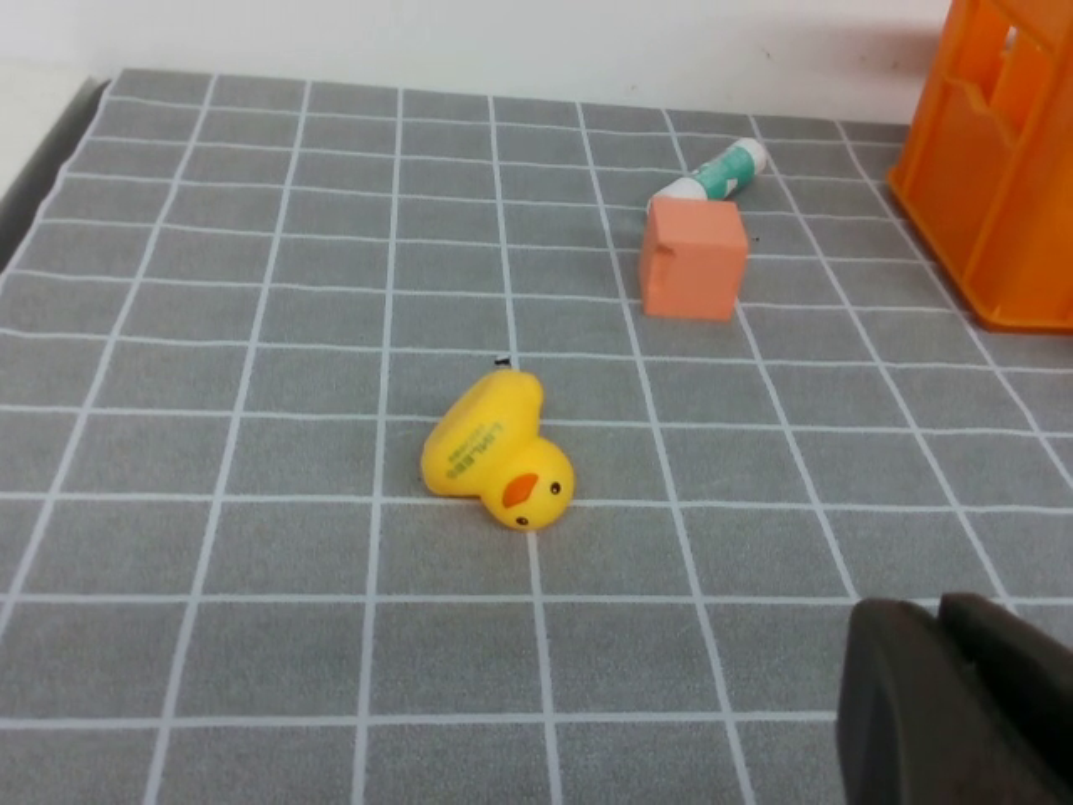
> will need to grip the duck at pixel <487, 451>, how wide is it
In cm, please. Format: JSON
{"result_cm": 4.5}
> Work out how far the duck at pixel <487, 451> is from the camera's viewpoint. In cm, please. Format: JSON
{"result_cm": 30.3}
